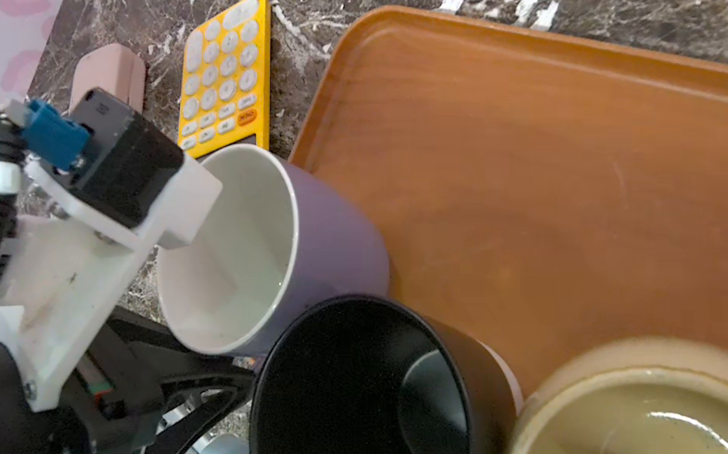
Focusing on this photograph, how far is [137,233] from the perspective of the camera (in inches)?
6.69

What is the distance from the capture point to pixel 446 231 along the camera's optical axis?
0.913ft

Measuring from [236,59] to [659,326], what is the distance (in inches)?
12.22

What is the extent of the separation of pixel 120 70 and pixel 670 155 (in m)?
0.408

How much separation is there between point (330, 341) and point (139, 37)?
391 millimetres

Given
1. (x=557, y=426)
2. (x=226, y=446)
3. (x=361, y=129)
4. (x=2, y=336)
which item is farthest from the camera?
(x=361, y=129)

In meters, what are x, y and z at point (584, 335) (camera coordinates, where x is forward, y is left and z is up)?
(0.234, -0.099, -0.046)

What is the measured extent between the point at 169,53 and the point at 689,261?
41.2cm

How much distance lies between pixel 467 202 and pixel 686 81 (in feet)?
0.356

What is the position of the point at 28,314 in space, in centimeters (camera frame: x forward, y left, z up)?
(17.1, 11.3, -2.8)

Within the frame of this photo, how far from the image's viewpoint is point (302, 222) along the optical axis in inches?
8.18

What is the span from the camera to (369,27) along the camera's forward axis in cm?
32.7

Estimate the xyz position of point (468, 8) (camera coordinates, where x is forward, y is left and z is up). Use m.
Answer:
(0.303, -0.060, 0.118)

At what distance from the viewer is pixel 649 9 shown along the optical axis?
251 mm

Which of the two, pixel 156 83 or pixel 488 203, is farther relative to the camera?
pixel 156 83

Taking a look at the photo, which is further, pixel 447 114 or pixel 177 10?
pixel 177 10

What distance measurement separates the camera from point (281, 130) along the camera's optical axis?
362 millimetres

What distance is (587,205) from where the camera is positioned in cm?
24.4

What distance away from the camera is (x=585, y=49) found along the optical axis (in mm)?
250

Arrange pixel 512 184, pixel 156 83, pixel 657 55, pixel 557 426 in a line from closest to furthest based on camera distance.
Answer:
pixel 557 426, pixel 657 55, pixel 512 184, pixel 156 83

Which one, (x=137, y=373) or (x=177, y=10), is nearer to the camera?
(x=137, y=373)

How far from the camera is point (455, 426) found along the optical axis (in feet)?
0.810

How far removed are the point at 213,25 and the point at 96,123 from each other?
271 mm
